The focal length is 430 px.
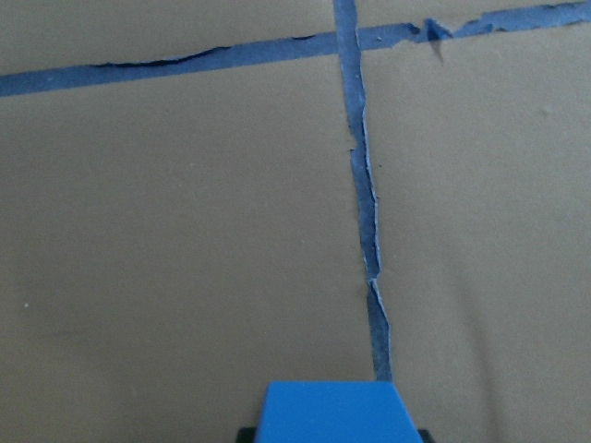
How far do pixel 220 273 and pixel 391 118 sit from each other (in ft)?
0.333

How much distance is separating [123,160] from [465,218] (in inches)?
6.02

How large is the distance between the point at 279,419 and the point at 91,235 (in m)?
0.116

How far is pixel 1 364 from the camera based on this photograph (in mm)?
191

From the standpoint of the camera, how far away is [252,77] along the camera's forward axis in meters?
0.190

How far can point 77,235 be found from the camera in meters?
0.191

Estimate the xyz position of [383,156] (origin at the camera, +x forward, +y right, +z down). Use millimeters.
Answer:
(186, 38, -28)

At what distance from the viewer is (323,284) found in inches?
7.33

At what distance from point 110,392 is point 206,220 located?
0.288 feet

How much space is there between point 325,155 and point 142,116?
0.275ft

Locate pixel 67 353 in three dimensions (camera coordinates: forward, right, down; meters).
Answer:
(0.190, -0.102, 0.059)

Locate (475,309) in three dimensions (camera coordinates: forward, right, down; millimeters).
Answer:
(183, 77, 38)

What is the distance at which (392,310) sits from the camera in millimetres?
185

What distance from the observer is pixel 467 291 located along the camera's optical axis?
0.602 feet

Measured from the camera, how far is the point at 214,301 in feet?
0.617

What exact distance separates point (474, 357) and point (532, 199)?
0.072 metres

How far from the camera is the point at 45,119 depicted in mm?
193

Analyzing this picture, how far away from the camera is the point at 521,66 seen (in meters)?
0.185
